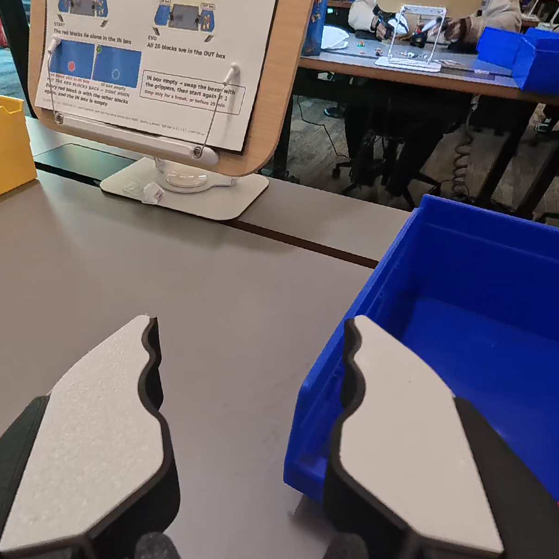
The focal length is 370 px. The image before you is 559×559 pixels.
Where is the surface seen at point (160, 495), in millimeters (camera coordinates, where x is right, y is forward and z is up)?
(-23, 64, -41)

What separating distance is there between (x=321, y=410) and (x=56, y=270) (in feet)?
1.119

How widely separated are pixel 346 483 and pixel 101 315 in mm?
346

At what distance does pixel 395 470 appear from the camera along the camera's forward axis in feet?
0.225

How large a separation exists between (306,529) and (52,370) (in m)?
0.238

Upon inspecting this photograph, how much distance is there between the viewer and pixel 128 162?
2.166 ft

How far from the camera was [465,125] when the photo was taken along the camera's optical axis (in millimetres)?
1505

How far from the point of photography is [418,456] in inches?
2.84

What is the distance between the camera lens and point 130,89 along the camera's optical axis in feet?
1.503

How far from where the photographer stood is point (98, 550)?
54 mm

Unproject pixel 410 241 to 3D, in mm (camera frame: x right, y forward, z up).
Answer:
(119, 364, 30)

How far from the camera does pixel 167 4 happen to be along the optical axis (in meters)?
0.440

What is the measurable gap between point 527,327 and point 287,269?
0.254 metres

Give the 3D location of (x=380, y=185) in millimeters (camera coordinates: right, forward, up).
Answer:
(592, 2420, 525)

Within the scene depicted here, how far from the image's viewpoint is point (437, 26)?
154.6 cm

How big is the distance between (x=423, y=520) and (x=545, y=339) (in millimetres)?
409

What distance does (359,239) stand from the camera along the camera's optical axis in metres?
0.522
